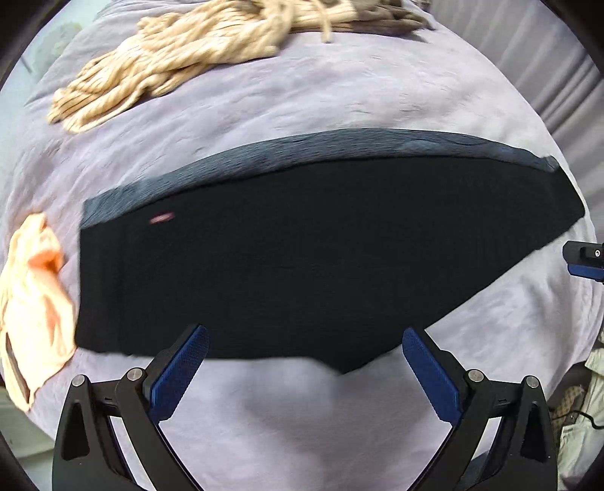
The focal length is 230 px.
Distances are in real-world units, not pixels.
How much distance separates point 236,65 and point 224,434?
0.530 metres

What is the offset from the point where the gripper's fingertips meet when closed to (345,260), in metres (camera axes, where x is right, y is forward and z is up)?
(0.035, 0.062, 0.030)

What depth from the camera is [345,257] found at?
19.3cm

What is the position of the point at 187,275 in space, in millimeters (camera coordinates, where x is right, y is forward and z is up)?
(-110, 202, -20)

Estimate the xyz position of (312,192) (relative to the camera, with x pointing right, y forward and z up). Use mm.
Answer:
(8, 214, 59)

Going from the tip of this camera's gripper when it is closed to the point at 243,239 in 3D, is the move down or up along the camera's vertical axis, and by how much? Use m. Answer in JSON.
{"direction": "up", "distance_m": 0.049}

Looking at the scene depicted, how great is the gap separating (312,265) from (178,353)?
0.134m

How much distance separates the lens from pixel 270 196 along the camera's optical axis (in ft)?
0.711

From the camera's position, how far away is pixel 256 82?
0.947 ft

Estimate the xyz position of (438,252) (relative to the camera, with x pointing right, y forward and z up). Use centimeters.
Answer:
(12.2, 18.6, 0.2)

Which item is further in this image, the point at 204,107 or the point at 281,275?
the point at 204,107

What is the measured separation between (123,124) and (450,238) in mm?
553

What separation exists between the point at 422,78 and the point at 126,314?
523 mm

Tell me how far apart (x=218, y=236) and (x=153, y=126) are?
27.1 centimetres

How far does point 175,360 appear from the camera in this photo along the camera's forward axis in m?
0.076

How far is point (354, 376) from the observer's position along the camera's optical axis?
0.540 feet

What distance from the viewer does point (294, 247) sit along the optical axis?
0.659 ft

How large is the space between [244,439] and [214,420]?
1.19 inches

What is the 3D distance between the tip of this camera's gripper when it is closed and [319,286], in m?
0.062

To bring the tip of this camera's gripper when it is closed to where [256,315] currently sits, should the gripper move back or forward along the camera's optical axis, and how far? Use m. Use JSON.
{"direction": "forward", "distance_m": 0.056}

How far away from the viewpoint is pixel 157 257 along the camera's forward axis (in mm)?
210

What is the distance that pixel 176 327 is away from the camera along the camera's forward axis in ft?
0.610

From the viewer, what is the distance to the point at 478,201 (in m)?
0.195

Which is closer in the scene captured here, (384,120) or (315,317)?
(315,317)

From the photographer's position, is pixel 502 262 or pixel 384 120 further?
pixel 384 120
